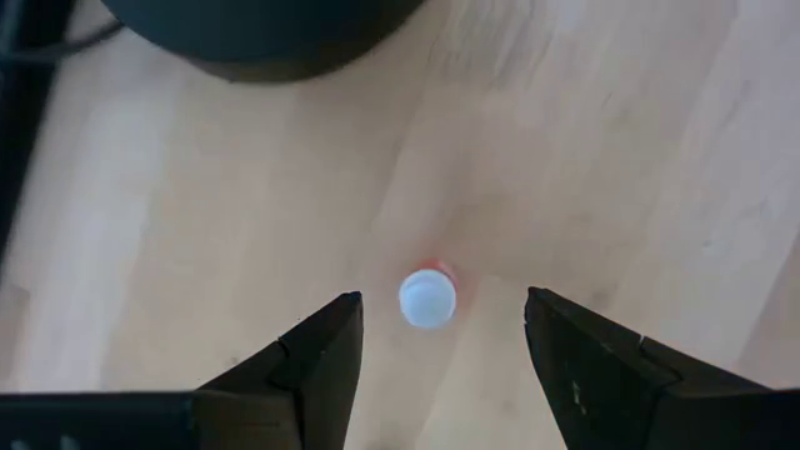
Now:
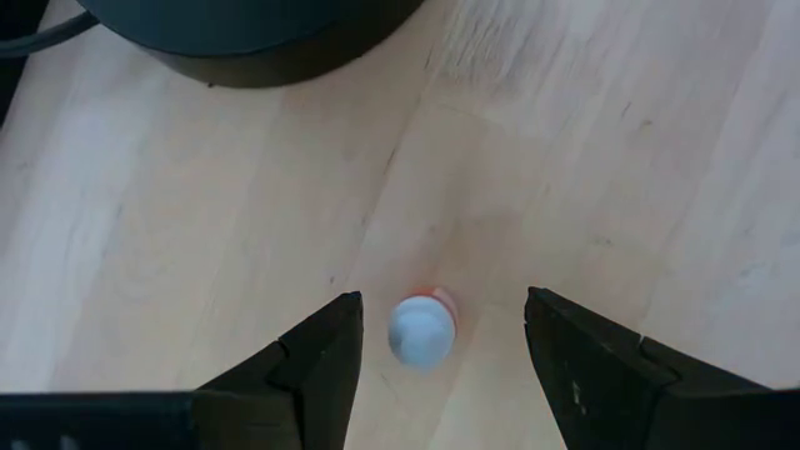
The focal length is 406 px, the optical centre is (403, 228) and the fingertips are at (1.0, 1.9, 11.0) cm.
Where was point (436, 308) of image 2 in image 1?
[440, 279]
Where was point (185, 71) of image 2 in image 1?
[209, 70]
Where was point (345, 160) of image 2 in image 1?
[356, 150]
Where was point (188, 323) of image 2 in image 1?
[218, 307]
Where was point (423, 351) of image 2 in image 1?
[428, 316]
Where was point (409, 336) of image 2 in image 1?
[416, 304]
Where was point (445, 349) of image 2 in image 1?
[448, 314]
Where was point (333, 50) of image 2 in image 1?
[343, 50]
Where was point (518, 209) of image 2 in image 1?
[512, 190]
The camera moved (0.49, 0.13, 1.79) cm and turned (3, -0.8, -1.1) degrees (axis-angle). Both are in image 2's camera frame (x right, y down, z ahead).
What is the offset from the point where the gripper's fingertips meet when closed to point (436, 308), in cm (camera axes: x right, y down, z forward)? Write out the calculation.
Same point in image 1: (440, 279)
Lens distortion: small
Without the rotation = (440, 279) rotated by (-3, 0.8, 1.1) degrees = (445, 302)
Shift in x = 445 - 436 = 9 px, too small to triangulate
Depth by eye ≈ 10.2 cm
Right of the camera = (x - centre x) × depth / focal length = (436 - 403) × 10.2 / 406 = 0.8 cm
Down from the camera = (y - centre y) × depth / focal length = (308 - 228) × 10.2 / 406 = 2.0 cm
Offset = (right, down, depth) - fingertips = (0.8, 2.0, 10.2) - (1.0, 1.9, 11.0) = (-0.2, 0.1, -0.8) cm
Between the fingers? yes
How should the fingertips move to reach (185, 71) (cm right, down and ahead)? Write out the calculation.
Same point in image 1: (209, 70)
Lens distortion: small
Without the rotation = (209, 70) rotated by (-3, 0.8, 1.1) degrees = (222, 91)
Shift in x = 222 - 185 = 37 px
Pixels from centre = 222 - 403 = -181 px
Depth = (focal length × move right - pixels from centre × move ahead) / shift = (406 × 0.49 - (-181) × 1.79) / 37 = (198.94 - (-323.99)) / 37 = 522.93 / 37 = 14.1 cm
Right of the camera = (x - centre x) × depth / focal length = (185 - 403) × 14.1 / 406 = -7.6 cm
Down from the camera = (y - centre y) × depth / focal length = (71 - 228) × 14.1 / 406 = -5.5 cm
Offset = (right, down, depth) - fingertips = (-7.6, -5.5, 14.1) - (1.0, 1.9, 11.0) = (-8.6, -7.4, 3.1) cm
Between the fingers? no
